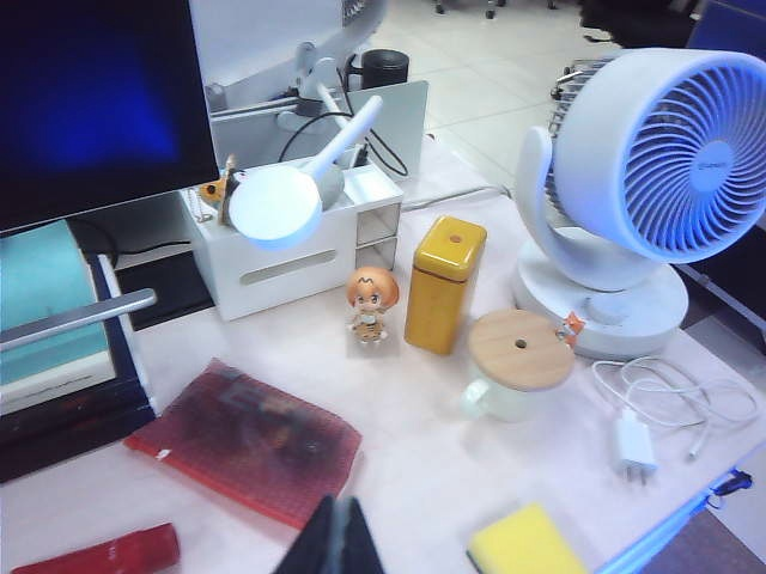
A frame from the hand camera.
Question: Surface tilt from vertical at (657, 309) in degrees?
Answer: 88

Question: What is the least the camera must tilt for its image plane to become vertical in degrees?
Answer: 42

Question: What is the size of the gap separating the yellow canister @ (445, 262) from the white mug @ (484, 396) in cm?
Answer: 8.1

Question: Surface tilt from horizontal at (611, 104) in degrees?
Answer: 58

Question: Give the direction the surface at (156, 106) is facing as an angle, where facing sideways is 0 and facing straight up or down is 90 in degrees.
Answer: 0

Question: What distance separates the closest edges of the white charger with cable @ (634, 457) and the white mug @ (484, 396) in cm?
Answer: 8.1

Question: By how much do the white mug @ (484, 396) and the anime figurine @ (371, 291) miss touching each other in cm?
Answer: 12.3

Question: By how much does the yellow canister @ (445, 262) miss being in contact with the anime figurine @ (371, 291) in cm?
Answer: 1.2

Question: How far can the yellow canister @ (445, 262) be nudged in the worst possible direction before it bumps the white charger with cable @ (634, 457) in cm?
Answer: 15.8

